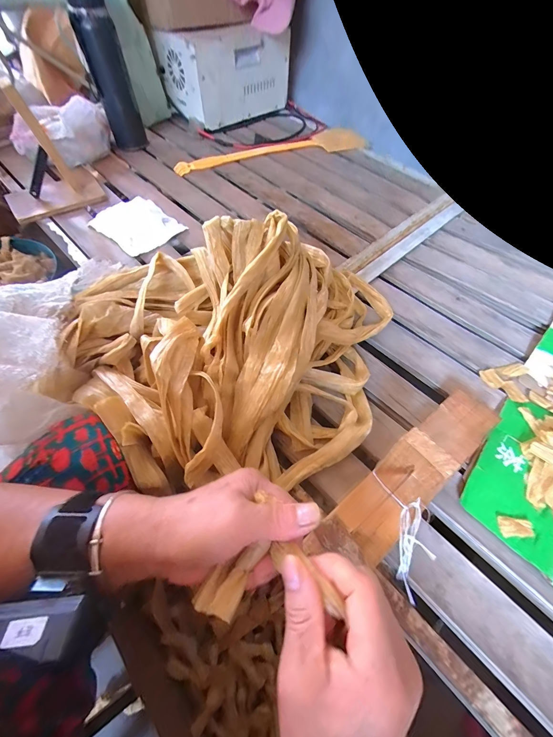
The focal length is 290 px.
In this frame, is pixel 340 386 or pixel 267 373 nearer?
pixel 267 373

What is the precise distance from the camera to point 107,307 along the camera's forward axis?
1.261 feet

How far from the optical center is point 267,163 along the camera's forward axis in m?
0.714

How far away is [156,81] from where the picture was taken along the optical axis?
77.3 cm

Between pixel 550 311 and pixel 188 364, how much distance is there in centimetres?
57.3

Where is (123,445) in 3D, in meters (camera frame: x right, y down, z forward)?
(-0.158, 0.079, 0.301)

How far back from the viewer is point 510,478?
12.83 inches

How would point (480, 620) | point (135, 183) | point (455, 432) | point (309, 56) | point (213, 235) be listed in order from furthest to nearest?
point (309, 56), point (135, 183), point (213, 235), point (455, 432), point (480, 620)

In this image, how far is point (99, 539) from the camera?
0.194 meters

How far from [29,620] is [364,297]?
1.723ft

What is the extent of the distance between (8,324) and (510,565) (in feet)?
1.868

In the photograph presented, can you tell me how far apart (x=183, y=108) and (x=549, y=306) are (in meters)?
0.972

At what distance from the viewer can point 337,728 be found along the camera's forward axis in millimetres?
139

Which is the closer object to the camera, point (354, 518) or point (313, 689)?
point (313, 689)

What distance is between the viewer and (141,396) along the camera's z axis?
343mm

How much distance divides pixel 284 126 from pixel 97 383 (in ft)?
2.980

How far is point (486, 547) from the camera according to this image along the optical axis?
29.5 cm

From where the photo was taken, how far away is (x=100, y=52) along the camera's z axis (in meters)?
0.617

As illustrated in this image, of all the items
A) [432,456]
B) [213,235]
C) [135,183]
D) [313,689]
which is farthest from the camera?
[135,183]

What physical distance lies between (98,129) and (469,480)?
0.974 m

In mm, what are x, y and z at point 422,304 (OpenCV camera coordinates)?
(249, -110, 497)

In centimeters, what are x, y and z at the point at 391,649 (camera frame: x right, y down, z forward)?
(6.0, 14.6, 15.1)

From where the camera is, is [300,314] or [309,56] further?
[309,56]
